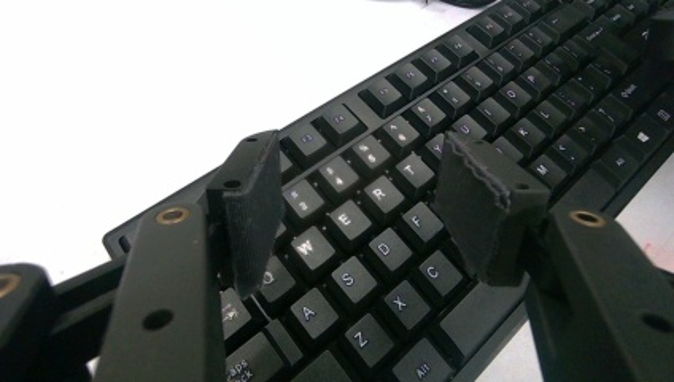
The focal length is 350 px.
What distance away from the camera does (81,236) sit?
14.6 centimetres

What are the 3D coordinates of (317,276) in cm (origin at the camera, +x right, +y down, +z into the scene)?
(-0.8, 3.2, 13.0)

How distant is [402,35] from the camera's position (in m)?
0.22

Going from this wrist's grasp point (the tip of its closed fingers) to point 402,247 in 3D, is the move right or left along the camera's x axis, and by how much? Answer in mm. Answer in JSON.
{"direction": "right", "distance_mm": 21}

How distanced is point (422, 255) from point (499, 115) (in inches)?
3.30

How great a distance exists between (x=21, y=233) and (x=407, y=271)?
16.2 cm

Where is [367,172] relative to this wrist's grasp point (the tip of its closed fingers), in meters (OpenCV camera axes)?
(0.009, -0.003, 0.043)

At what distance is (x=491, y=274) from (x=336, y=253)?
0.06 meters

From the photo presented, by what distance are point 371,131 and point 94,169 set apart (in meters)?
0.13

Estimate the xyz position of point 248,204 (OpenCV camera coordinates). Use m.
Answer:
(-0.021, 0.003, 0.082)

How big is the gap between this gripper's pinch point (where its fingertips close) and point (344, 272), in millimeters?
41

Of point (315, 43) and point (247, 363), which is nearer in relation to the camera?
point (247, 363)

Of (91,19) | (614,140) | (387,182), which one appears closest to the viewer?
(387,182)

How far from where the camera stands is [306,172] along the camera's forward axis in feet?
0.49

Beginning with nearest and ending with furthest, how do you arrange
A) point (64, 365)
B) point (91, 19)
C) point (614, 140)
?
point (64, 365) → point (614, 140) → point (91, 19)

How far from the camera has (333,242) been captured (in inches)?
5.38

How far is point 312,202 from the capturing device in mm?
140

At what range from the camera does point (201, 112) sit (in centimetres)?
18.0

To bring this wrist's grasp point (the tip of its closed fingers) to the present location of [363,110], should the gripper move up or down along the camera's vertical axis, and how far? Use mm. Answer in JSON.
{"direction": "up", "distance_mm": 34}

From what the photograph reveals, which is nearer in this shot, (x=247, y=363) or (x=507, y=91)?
(x=247, y=363)

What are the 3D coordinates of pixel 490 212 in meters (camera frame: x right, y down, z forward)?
(0.035, 0.005, 0.079)

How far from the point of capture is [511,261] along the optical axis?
0.258ft

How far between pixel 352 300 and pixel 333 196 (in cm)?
4.3

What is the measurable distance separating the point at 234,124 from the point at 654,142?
8.41 inches

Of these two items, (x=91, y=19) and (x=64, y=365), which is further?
(x=91, y=19)

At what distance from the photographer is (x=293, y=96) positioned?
0.19 m

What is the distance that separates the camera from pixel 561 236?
2.57 inches
